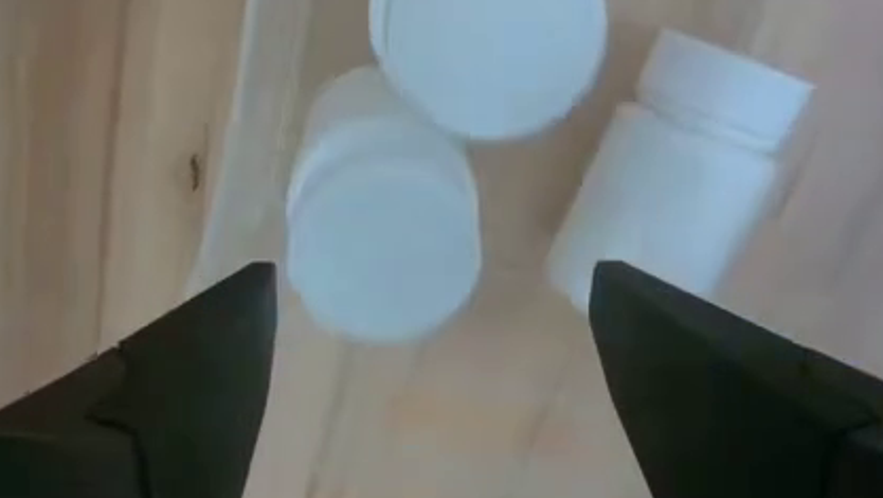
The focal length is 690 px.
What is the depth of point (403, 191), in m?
0.12
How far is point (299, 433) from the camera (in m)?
0.23
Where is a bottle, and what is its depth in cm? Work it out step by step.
Location: (676, 187)
Edge pixels: (598, 151), (754, 223)
Size in the image = √((754 − 598)² + (223 − 151)²) = 172 px
True size ≈ 4.0 cm
Depth = focal length × true size ÷ size in the image = 690 × 4.0 ÷ 172 = 16.0 cm
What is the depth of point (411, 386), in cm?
22.7
